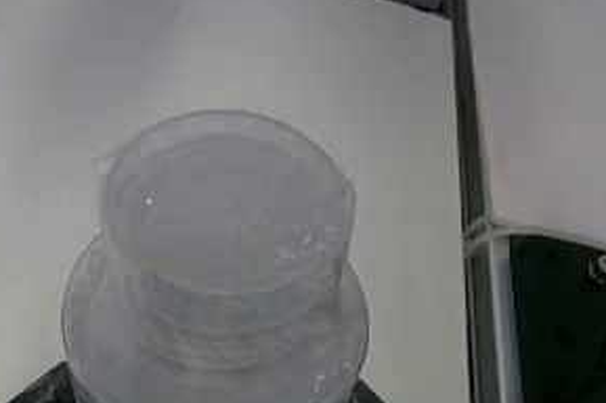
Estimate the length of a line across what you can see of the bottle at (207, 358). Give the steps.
Actual size ≈ 4.1 cm
Opposite edges: (72, 374), (366, 341)
Apparent size = √((366 - 72)² + (374 - 341)²) = 296 px
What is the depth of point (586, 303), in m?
0.339
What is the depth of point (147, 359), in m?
0.105
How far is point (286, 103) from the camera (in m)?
0.367
